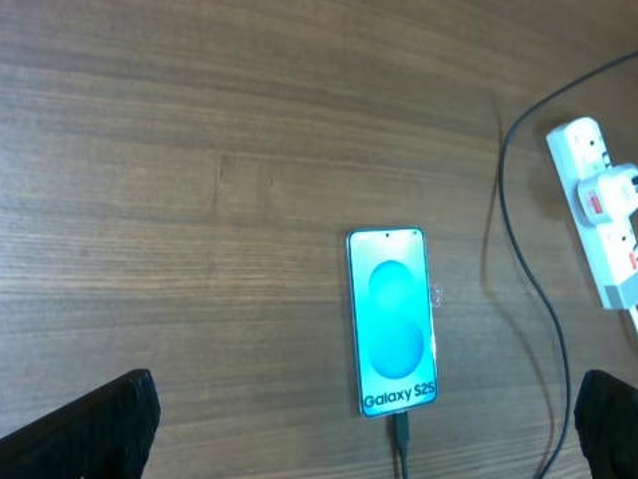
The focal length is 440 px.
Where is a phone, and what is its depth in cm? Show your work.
Position in the image: (388, 256)
Edge pixels: (385, 229), (400, 409)
Apparent span = √((400 - 385)² + (409 - 229)²) = 181 px
Physical span ≈ 14.5 cm
Depth = focal length × physical span / apparent span = 440 × 14.5 / 181 = 35.2 cm
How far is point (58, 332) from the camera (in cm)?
26.0
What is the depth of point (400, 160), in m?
0.377
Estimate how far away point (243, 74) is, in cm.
32.3
